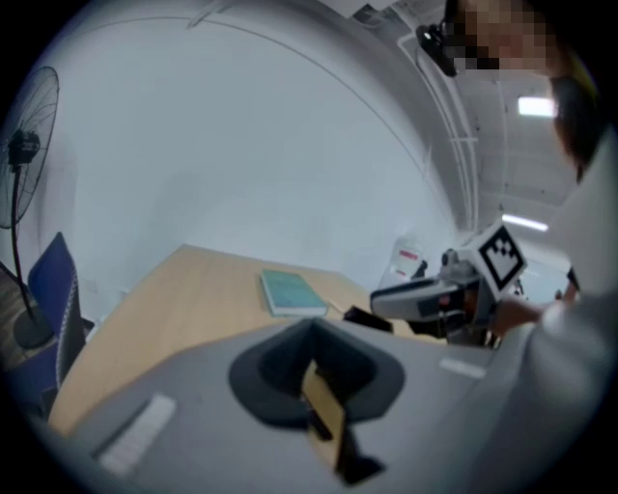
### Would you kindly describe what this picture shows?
A wide-angle view over a gripper shows a light wooden table with a green book on it, a handheld device with a black-and-white marker, part of a person, a blue chair and a standing fan against a pale wall.

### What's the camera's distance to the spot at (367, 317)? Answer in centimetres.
I'd estimate 24.2 centimetres.

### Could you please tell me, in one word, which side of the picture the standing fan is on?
Left

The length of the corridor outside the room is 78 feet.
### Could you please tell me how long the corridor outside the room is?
78 feet

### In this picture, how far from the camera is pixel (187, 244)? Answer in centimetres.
It's about 56.1 centimetres away.

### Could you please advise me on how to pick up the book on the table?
Keep the book closed and grip it firmly by its spine so the pages don't fall open.

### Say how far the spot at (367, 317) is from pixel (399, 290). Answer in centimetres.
Roughly 8.8 centimetres.

